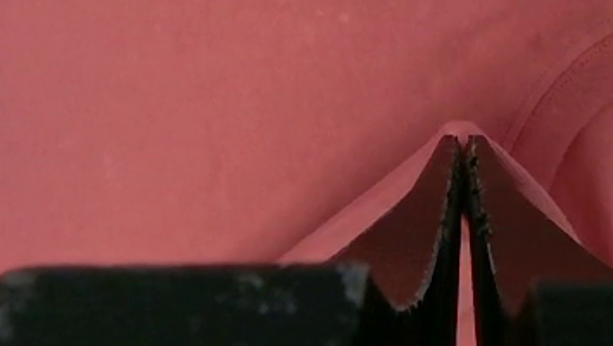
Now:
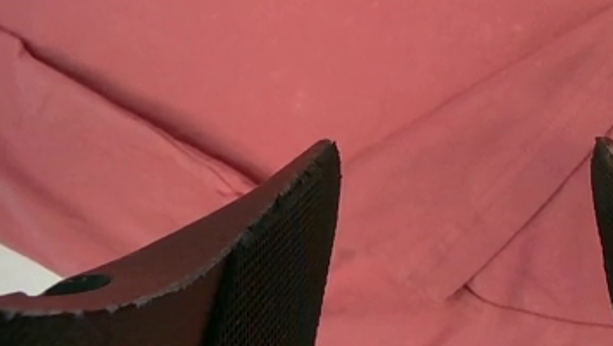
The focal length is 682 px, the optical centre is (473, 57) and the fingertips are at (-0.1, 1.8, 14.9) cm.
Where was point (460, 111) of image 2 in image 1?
[305, 139]
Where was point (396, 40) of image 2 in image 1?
[198, 69]
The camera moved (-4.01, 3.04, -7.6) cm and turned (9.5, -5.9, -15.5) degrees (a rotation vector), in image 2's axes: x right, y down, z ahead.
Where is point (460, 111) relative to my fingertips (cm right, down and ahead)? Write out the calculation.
In image 1: (305, 139)
Lens distortion: small
Without the rotation = (305, 139) rotated by (-9.5, 5.9, 15.5) degrees = (342, 213)
Disparity in x = 342 - 460 = -118 px
Pixels from centre = 342 - 473 = -131 px
Depth = (focal length * move right - pixels from centre * move ahead) / disparity = (682 * (-4.01) - (-131) * (-7.6)) / (-118) = (-2734.82 - 995.6) / (-118) = -3730.42 / (-118) = 31.6 cm
Right of the camera = (x - centre x) * depth / focal length = (460 - 473) * 31.6 / 682 = -0.6 cm
Down from the camera = (y - centre y) * depth / focal length = (111 - 57) * 31.6 / 682 = 2.5 cm
Offset = (right, down, depth) - fingertips = (-0.6, 2.5, 31.6) - (-0.1, 1.8, 14.9) = (-0.5, 0.7, 16.7) cm
Is that point where the fingertips would close? no
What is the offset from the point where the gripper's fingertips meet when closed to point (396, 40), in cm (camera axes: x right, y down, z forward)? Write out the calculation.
In image 1: (198, 69)
Lens distortion: small
Without the rotation = (198, 69) rotated by (-9.5, 5.9, 15.5) degrees = (266, 116)
Disparity in x = 266 - 396 = -130 px
Pixels from centre = 266 - 473 = -207 px
Depth = (focal length * move right - pixels from centre * move ahead) / disparity = (682 * (-4.01) - (-207) * (-7.6)) / (-130) = (-2734.82 - 1573.2) / (-130) = -4308.02 / (-130) = 33.1 cm
Right of the camera = (x - centre x) * depth / focal length = (396 - 473) * 33.1 / 682 = -3.7 cm
Down from the camera = (y - centre y) * depth / focal length = (40 - 57) * 33.1 / 682 = -0.8 cm
Offset = (right, down, depth) - fingertips = (-3.7, -0.8, 33.1) - (-0.1, 1.8, 14.9) = (-3.6, -2.6, 18.2) cm
Is that point where the fingertips would close? no
